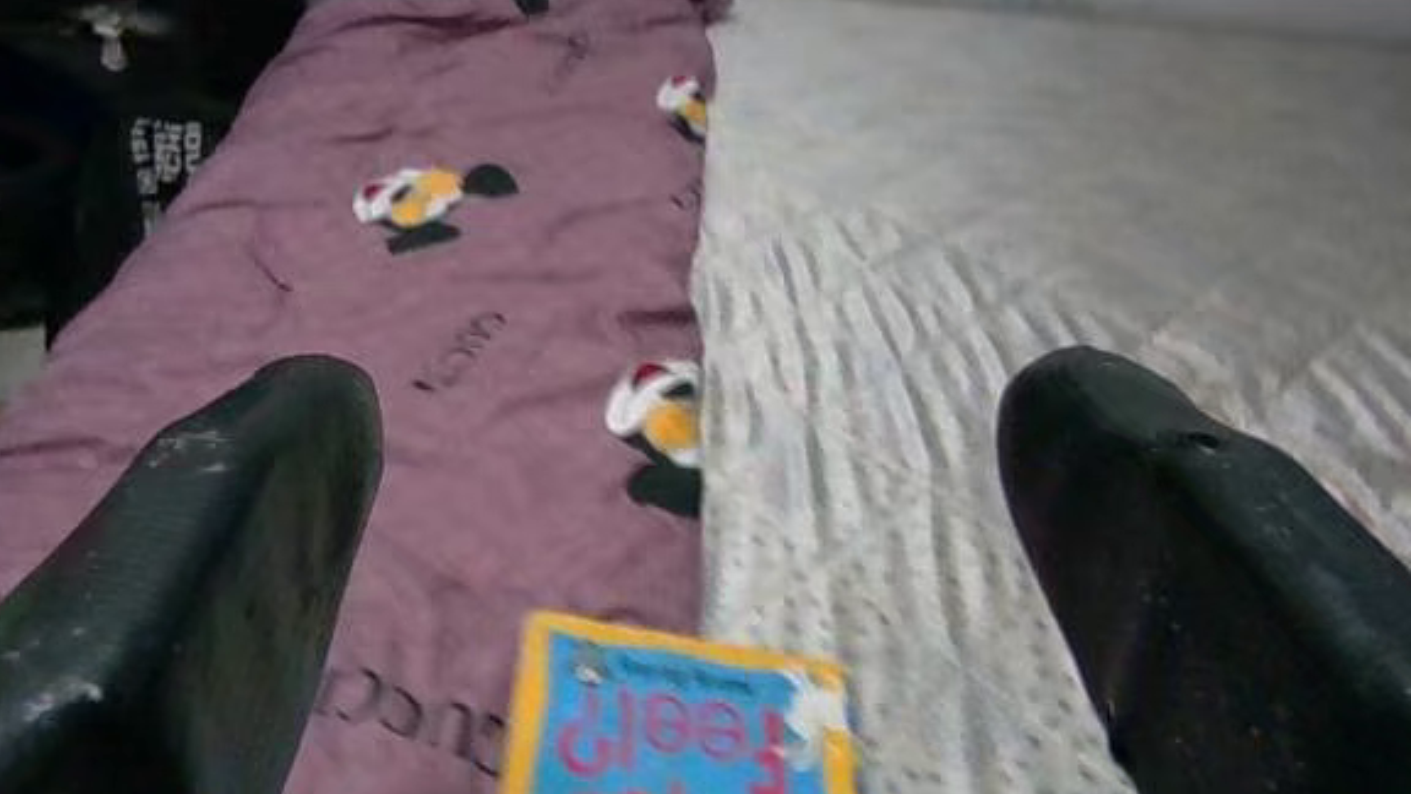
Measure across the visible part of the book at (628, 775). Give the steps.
Real span ≈ 15.9 cm
Edges: (505, 775), (853, 775)
Apparent span = 853 - 505 = 348 px
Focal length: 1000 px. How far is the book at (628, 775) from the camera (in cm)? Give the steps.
Depth = focal length · real span / apparent span = 1000 · 15.9 / 348 = 45.7 cm
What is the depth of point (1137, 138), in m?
1.063
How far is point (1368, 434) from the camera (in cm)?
69.0
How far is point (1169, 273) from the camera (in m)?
0.846
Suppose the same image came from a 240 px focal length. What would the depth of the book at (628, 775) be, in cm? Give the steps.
Depth = focal length · real span / apparent span = 240 · 15.9 / 348 = 11.0 cm
